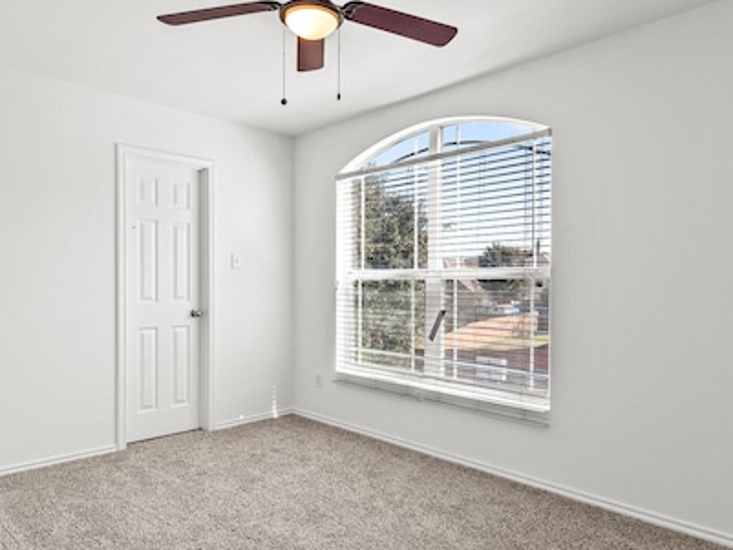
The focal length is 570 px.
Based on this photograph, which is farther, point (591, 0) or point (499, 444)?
point (499, 444)

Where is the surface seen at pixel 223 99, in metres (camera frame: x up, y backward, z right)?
(1.22, -3.94, -0.99)

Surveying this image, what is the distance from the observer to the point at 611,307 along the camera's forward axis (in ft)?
9.74

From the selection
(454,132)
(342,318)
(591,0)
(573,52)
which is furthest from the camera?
(342,318)

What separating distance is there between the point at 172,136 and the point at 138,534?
2738 millimetres

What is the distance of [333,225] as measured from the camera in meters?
4.56

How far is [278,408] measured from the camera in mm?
4791

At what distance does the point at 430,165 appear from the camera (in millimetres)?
3926

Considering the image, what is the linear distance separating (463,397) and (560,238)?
117cm

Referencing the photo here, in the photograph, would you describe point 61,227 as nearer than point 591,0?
No

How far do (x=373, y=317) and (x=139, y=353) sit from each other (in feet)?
5.69

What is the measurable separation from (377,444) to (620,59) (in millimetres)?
2813

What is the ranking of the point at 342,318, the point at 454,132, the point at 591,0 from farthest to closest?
the point at 342,318
the point at 454,132
the point at 591,0

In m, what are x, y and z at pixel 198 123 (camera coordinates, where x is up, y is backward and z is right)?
(1.15, -4.28, -1.28)

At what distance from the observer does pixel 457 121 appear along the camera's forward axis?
3.76 metres

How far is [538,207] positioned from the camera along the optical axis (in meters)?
3.32

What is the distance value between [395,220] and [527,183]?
1087mm

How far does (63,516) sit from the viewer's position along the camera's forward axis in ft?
8.97

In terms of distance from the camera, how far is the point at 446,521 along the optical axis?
108 inches

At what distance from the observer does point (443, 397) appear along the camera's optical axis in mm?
3731

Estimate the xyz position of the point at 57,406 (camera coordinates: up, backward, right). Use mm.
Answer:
(-840, -3538, -1970)

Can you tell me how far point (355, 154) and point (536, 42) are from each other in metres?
1.68

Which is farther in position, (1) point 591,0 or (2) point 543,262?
(2) point 543,262
